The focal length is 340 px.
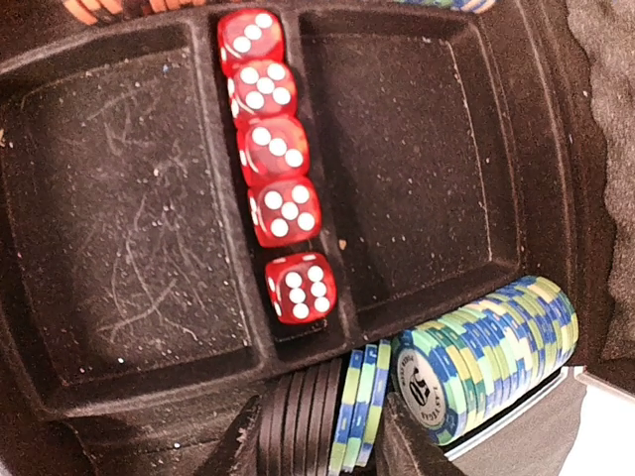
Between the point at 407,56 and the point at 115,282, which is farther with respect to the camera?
the point at 407,56

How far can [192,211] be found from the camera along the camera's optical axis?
0.293ft

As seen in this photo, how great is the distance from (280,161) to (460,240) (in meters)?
0.075

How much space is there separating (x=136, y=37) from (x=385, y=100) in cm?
7.9

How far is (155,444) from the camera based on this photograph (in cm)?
8.9

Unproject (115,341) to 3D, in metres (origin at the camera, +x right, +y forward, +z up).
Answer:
(-0.060, 0.084, -0.031)

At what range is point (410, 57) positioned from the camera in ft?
0.350

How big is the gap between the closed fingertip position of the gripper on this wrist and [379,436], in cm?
1.9

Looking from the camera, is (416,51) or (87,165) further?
(416,51)

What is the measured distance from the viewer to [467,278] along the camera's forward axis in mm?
114

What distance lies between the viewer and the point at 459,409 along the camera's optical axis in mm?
77

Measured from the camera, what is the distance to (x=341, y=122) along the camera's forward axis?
10.1cm

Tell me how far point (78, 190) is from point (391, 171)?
0.096m

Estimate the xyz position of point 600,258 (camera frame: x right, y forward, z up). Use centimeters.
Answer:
(10.7, 9.8, -0.9)

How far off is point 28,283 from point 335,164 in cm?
10.2

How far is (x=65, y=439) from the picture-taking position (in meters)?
0.073

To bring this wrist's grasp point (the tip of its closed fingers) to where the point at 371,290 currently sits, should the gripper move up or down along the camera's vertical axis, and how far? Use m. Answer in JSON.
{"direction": "up", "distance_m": 0.035}

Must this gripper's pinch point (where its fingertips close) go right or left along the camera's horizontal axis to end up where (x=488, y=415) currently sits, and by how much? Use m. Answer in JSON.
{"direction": "right", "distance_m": 0.049}

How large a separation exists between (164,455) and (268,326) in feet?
0.208

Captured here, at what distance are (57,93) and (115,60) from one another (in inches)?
0.81

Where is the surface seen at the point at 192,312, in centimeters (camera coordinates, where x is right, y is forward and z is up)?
(-3.6, 9.1, -2.2)

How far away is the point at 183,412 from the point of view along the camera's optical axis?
0.297ft

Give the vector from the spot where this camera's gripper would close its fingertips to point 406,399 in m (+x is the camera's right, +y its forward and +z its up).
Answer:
(0.026, 0.003, 0.000)

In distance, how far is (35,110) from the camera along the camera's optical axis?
0.232ft
